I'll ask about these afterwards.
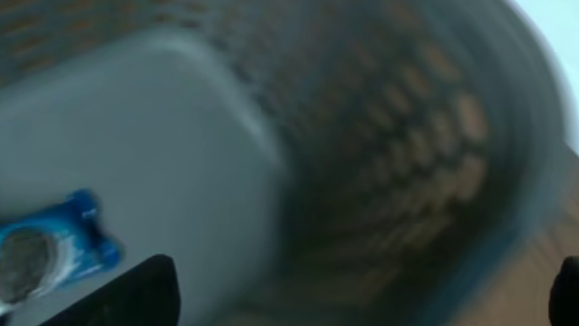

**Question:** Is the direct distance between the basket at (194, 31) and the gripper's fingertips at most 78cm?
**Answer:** yes

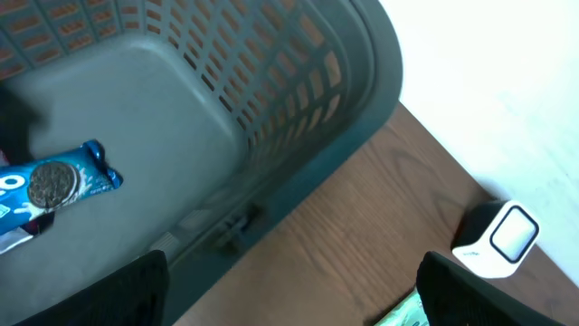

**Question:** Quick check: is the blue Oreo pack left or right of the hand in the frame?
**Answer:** left

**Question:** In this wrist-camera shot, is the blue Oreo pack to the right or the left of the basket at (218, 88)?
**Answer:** left

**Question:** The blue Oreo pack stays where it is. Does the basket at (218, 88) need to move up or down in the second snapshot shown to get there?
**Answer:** down

